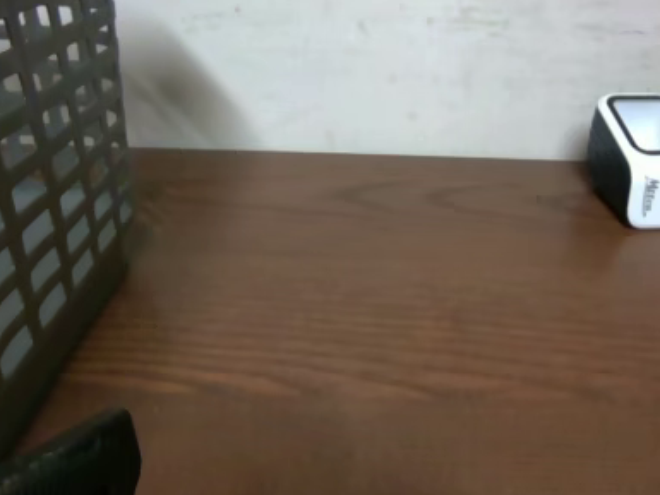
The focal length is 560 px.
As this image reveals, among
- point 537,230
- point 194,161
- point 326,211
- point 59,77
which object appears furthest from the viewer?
point 194,161

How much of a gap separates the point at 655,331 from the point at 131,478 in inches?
14.07

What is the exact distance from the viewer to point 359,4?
0.53m

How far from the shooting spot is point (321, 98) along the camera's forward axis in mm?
581

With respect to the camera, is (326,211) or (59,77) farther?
(326,211)

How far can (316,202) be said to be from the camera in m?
0.52

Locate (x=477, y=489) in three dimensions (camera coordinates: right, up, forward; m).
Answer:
(0.073, -0.119, 0.266)

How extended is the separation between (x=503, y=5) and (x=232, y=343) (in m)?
0.40

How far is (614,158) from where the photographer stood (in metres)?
0.46

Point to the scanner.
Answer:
(655, 165)

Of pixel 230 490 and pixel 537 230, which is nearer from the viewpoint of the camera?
pixel 230 490

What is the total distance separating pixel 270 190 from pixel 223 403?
0.855 feet

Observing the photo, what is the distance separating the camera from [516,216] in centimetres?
48.8

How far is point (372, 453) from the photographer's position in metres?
0.29

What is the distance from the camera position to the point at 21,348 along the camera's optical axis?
30.1 cm

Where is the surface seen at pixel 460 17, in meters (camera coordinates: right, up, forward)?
(0.126, 0.221, 0.521)

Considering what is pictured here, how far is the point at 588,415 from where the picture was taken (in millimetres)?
298

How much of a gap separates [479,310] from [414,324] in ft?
0.16
